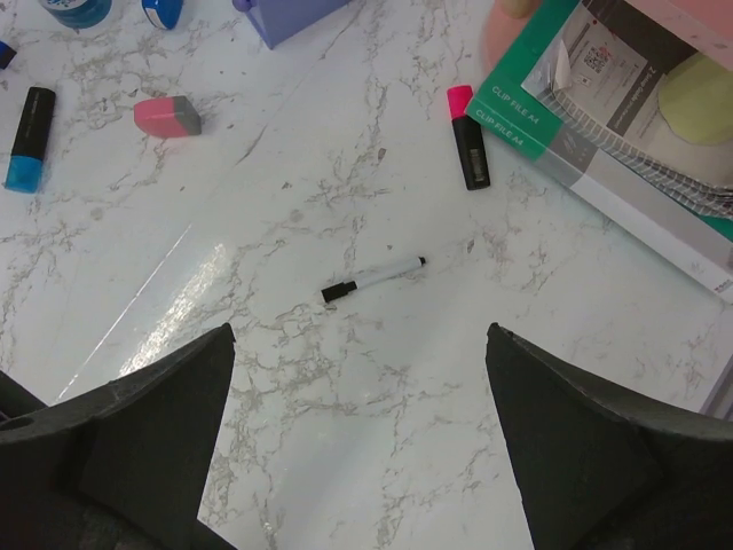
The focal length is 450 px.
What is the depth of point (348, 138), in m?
0.454
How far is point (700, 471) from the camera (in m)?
0.056
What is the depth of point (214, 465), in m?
0.412
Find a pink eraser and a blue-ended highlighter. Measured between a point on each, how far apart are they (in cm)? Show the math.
Pink eraser: pixel (162, 117), depth ≈ 40.5 cm
Blue-ended highlighter: pixel (34, 131), depth ≈ 42.8 cm
Gap in the image plane ≈ 13.4 cm
Depth gap = 42.8 − 40.5 = 2.3 cm
Total distance = √(gap in the image plane² + depth gap²) = √(13.4² + 2.3²) = 13.6 cm
